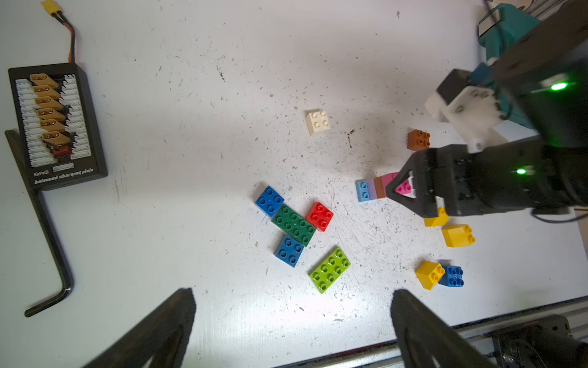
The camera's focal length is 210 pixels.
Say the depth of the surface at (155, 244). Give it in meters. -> Depth: 0.268 meters.
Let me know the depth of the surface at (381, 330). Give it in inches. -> About 12.7 inches from the camera.
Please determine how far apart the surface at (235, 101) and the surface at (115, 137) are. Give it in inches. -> Roughly 6.6 inches in a straight line.
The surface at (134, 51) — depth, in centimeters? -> The camera is 30.2 centimeters from the surface at (134, 51).
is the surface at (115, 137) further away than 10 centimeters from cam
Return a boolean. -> True
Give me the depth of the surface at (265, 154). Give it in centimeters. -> 32.5 centimeters, roughly.
